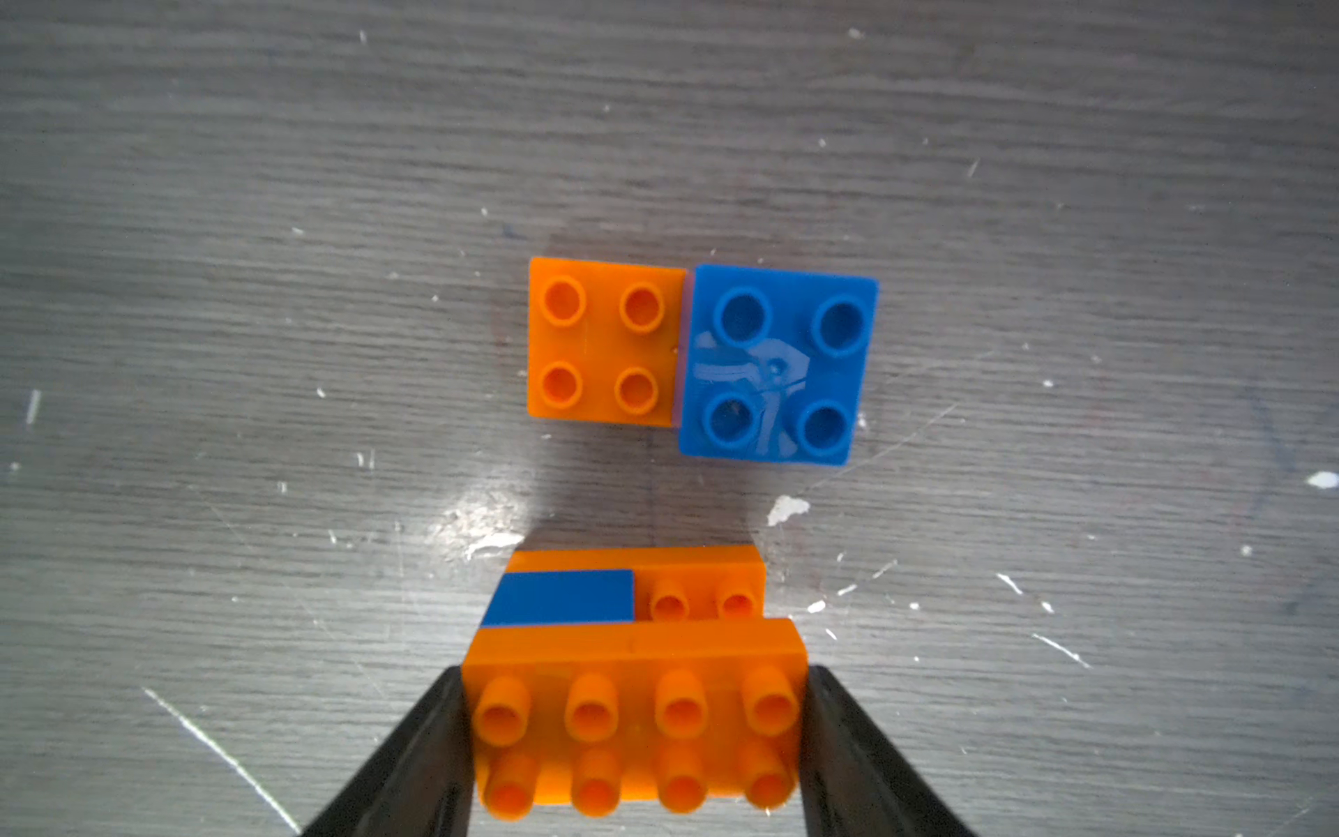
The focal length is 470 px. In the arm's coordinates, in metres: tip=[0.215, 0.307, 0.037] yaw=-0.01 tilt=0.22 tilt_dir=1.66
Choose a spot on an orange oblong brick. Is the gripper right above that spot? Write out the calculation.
Orange oblong brick: at (639, 725)
Where the gripper would land: (651, 688)
Gap right in the picture ≈ -0.003 m
Gap up in the picture ≈ 0.001 m
Picture right, in the arm's axes = (cos(yaw), sin(yaw)) = (cos(-0.01), sin(-0.01)) = (1.000, -0.010)
Picture up, in the arm's axes = (-sin(yaw), cos(yaw)) = (0.010, 1.000)
Move = gap right * picture right + gap up * picture up = -0.003 * (1.000, -0.010) + 0.001 * (0.010, 1.000) = (-0.003, 0.001) m
Goal = tip + move = (0.215, 0.307) + (-0.003, 0.001) = (0.212, 0.308) m
Length of the move = sqrt((-0.003)^2 + 0.001^2) = 0.003 m
Lined up (within 0.02 m)? 0.003 < 0.02, so yes
